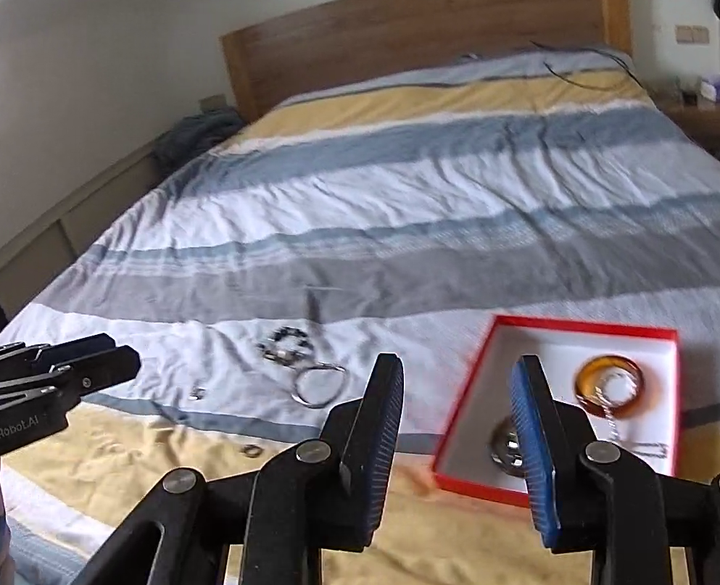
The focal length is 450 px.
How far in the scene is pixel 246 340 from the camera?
0.631 meters

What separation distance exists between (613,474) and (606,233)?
630mm

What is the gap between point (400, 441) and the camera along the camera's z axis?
428 mm

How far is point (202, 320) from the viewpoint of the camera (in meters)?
0.707

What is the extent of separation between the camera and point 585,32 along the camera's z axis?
141.9cm

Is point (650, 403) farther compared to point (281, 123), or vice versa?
point (281, 123)

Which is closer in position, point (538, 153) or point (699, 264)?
point (699, 264)

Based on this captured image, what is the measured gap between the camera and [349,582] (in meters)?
0.321

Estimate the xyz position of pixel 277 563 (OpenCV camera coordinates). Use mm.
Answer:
(-15, 42, 60)

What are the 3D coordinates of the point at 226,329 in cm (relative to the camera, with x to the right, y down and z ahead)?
(-20.7, 5.8, 66.8)

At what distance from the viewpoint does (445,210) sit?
2.613ft

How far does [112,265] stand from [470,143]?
3.200 ft

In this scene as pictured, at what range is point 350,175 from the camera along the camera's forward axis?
1.067m

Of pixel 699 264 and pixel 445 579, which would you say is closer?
pixel 445 579

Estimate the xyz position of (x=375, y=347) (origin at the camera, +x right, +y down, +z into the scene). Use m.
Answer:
(0.019, 0.067, 0.549)

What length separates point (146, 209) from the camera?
4.158ft

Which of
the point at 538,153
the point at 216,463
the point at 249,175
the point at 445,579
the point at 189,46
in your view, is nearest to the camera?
the point at 445,579

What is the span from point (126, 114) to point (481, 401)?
7.042 feet

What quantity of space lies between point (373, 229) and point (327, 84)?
1.338m

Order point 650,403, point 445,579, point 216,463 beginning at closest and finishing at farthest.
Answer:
point 445,579 < point 650,403 < point 216,463

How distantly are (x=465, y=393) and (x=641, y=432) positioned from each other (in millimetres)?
175

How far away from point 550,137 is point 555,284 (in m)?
0.647

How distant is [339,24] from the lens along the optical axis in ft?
5.559
